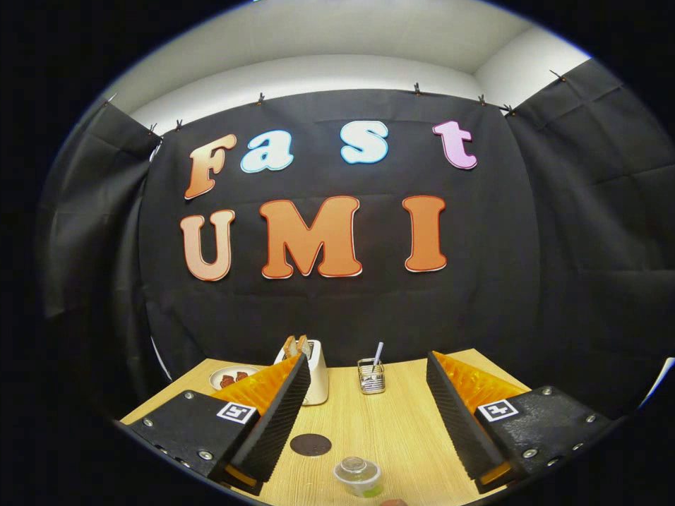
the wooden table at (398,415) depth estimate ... 16 inches
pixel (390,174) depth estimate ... 30 inches
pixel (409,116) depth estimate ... 31 inches
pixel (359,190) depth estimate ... 30 inches
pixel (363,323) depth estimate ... 29 inches
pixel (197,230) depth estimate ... 33 inches
